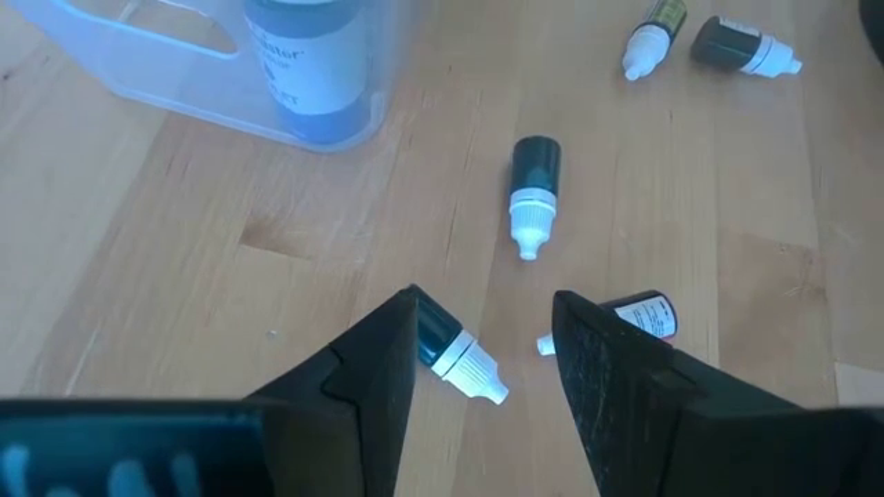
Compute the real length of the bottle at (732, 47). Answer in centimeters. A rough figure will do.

5

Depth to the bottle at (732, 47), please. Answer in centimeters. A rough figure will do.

21

